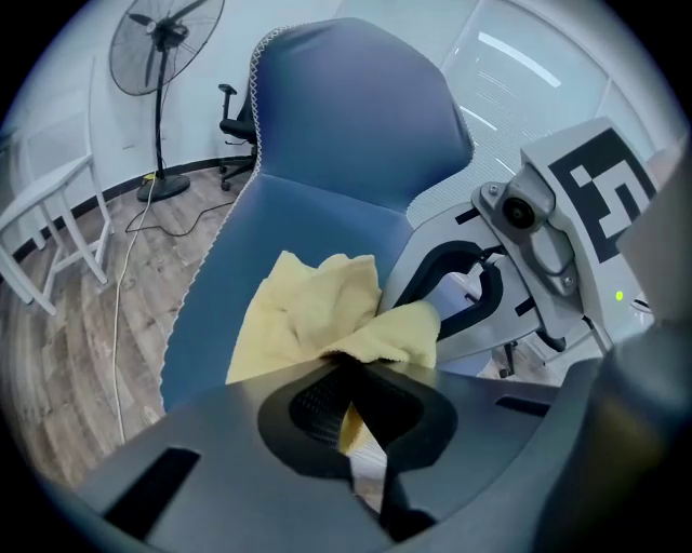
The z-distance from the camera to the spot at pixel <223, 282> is 117 millimetres.
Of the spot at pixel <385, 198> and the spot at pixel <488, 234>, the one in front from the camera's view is the spot at pixel <488, 234>.
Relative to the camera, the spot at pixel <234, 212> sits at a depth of 176 millimetres.
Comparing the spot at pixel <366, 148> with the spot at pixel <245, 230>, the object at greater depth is the spot at pixel <366, 148>.
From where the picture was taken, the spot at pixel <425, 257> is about 102 millimetres away.
